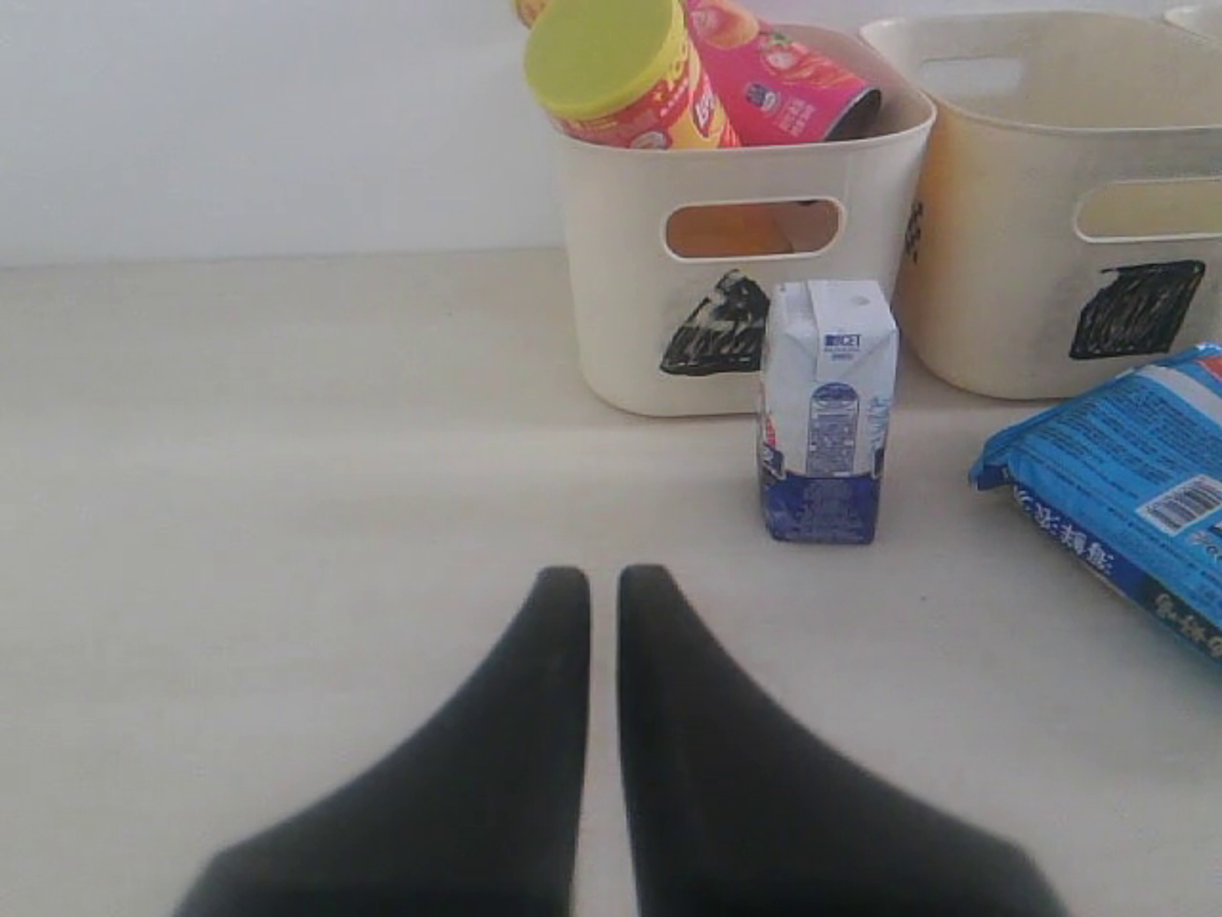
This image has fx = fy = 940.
Question: What is the true length of the white carton near (833, 335), not its size in pixels? I need it in centimeters.
Answer: 10.9

Question: Planning a pinch grasp: is the white carton near (833, 335) narrower than the 3 cm finger gap? Return a boolean.
Answer: false

Question: which is deeper the white carton near (833, 335) or the circle bin near (673, 319)
Answer: circle bin

